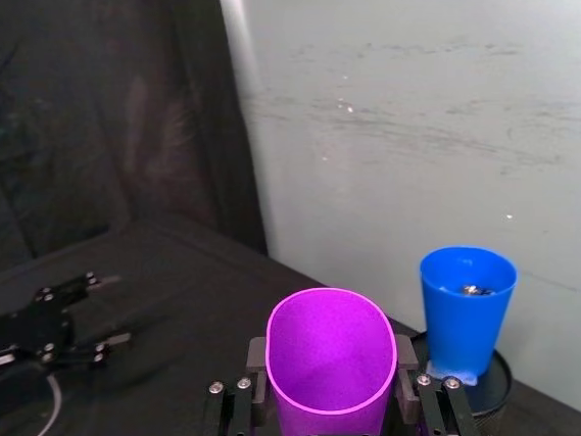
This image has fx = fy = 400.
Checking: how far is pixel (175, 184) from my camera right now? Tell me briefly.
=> Depth: 88.1 centimeters.
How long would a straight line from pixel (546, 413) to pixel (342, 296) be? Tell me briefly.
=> About 31.9 centimeters apart.
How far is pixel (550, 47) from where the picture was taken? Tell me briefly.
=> Approximately 48.4 centimeters.
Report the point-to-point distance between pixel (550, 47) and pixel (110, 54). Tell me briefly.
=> 70.2 centimeters or so.
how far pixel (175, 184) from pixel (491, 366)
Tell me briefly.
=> I'd say 73.4 centimeters.
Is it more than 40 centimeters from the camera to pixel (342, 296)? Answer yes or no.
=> No.
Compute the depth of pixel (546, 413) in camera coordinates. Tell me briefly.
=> Looks like 35.3 centimeters.
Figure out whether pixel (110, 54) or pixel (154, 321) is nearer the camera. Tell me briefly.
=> Closer: pixel (154, 321)
